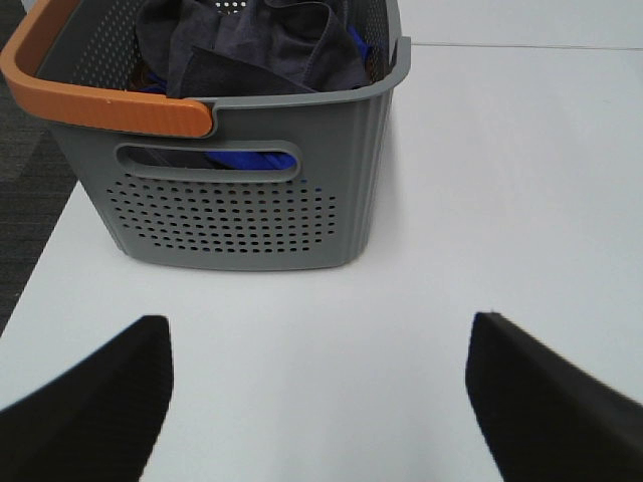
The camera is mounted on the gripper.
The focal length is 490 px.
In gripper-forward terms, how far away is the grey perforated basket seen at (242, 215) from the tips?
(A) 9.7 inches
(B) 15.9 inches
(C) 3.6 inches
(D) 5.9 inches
A

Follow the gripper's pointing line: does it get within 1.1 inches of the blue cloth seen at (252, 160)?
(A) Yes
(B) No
B

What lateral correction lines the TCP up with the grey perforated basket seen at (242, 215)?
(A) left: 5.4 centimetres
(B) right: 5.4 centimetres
A

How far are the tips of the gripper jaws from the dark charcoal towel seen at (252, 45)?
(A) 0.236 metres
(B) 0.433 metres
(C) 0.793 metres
B

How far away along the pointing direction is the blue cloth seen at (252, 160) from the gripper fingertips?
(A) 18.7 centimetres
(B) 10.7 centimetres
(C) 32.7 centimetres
C

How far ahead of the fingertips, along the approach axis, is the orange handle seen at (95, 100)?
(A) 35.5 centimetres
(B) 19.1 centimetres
B

